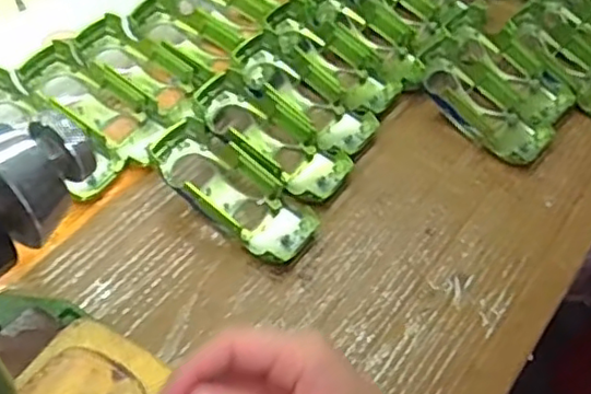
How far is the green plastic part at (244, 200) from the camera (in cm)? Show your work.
Endpoints: (165, 133), (304, 251)
Physical size ≈ 13.7 cm
Size in pixels = √((304 − 165)² + (251 − 133)²) = 182 px
Focal length ≈ 680 px
Depth = focal length × physical size / size in pixels = 680 × 13.7 / 182 = 51.2 cm
